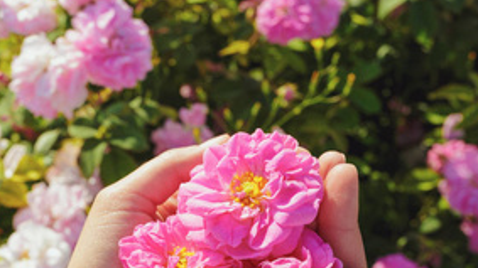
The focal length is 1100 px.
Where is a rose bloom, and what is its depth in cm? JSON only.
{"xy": [254, 194], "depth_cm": 53.5}
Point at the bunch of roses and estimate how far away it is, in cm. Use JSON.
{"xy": [233, 257], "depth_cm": 53.4}
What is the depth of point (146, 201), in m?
0.592
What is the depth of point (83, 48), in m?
0.688
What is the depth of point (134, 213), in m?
0.589
